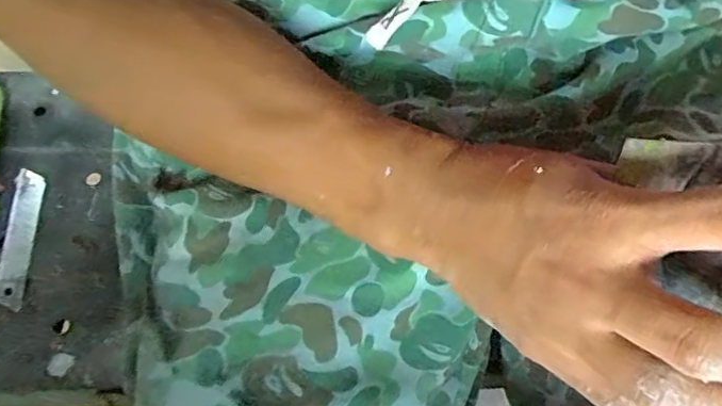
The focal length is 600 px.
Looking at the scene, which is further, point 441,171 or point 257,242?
point 257,242

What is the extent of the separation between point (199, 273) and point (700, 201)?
0.219 meters

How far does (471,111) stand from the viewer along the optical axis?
30.1 centimetres

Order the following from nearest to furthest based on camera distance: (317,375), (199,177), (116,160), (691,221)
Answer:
(691,221), (317,375), (199,177), (116,160)

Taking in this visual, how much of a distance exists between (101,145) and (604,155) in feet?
1.186

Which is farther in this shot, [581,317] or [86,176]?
[86,176]

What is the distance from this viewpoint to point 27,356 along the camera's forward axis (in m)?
0.391

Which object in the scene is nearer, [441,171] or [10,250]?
[441,171]

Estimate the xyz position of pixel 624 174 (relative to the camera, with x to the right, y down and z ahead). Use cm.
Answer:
(10.4, -1.1, 23.4)

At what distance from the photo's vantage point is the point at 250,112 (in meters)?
0.276

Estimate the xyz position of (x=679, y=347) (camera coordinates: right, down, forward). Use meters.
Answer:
(0.097, 0.044, 0.182)

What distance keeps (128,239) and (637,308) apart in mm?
304

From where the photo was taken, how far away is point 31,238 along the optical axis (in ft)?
1.403

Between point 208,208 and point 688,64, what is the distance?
274 mm

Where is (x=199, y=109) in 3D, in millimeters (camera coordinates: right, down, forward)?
(-75, -44, 277)

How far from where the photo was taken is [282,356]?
282 millimetres

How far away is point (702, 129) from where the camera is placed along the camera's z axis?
0.311 m

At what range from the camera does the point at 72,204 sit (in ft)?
1.438

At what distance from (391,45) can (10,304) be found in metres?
0.310

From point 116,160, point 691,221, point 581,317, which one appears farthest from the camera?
point 116,160

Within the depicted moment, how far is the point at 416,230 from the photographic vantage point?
0.871ft

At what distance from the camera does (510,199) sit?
0.762ft

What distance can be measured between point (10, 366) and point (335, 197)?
0.855ft
